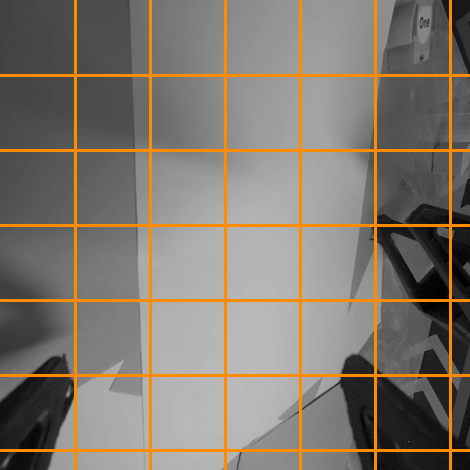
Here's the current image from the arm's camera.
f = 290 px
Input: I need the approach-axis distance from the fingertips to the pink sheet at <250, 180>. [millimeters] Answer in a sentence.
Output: The fingertips would draw even with the pink sheet at <250, 180> after a forward move of 83 mm.
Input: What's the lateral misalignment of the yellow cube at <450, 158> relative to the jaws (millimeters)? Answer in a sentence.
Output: Lining my fingers up with the yellow cube at <450, 158> takes a sideways move of 295 mm to the right.
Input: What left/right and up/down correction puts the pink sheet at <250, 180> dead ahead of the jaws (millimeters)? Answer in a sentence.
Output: To aim the arm at the pink sheet at <250, 180>, jog it 23 mm to the right and 31 mm up.
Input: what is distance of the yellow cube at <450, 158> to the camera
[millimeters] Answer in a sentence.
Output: The estimated depth of the yellow cube at <450, 158> from the camera is 347 mm.
